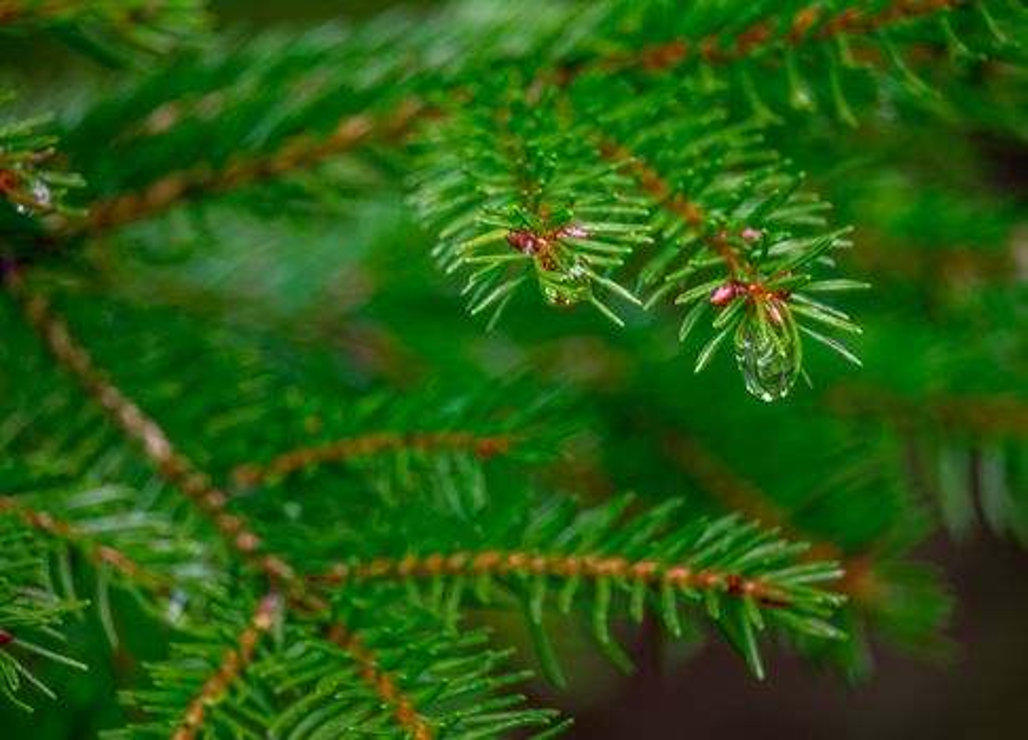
Measured across, the fir branch at (601, 569) comes to 2.2 cm.
The true length of the brown twig at (557, 571), not its pixel size, is 5.5 cm.
End to end, the fir branch at (601, 569) spans about 6.1 cm.
